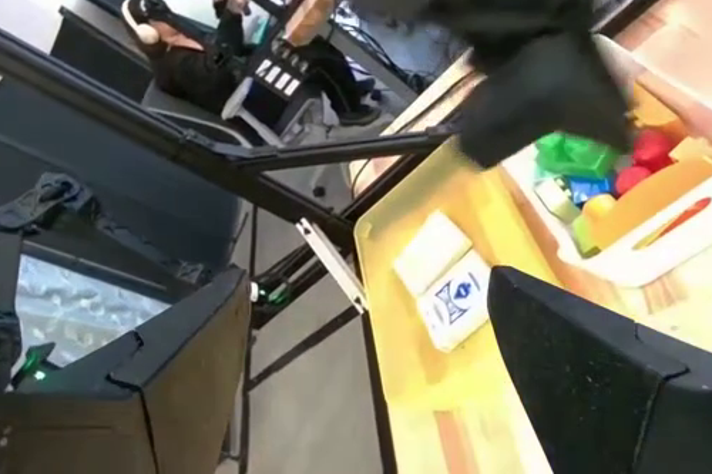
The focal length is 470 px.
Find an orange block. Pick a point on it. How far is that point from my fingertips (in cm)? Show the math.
Where the fingertips would meet: pixel (380, 293), depth ≈ 10.9 cm
Orange block: pixel (671, 182), depth ≈ 31.3 cm
Ahead = object depth - fingertip depth = 31.3 - 10.9 = 20.4 cm
Right of the fingertips ≈ 21.9 cm
Down from the fingertips ≈ -4.0 cm
Total distance = √(ahead² + right² + down²) = √(20.4² + 21.9² + (-4.0)²) = 30.2 cm
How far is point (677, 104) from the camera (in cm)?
35.2
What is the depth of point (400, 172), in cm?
66.1
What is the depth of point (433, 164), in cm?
56.0
